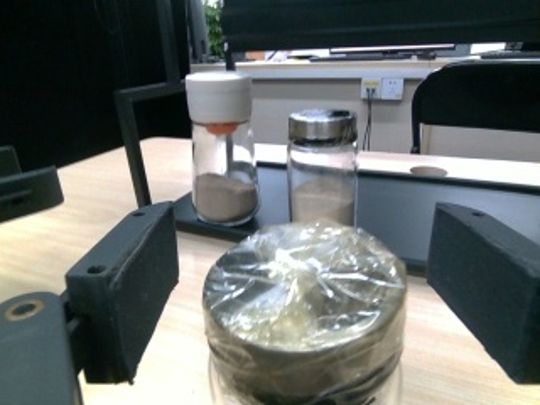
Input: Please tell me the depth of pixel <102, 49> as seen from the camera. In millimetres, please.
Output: 1720
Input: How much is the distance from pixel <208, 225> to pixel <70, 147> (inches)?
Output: 60.8
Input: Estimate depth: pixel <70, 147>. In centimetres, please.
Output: 164.4
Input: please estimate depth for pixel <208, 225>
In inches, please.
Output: 14.6
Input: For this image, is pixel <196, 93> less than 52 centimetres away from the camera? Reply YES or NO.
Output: YES
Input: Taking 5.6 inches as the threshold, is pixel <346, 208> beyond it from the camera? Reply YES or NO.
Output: YES
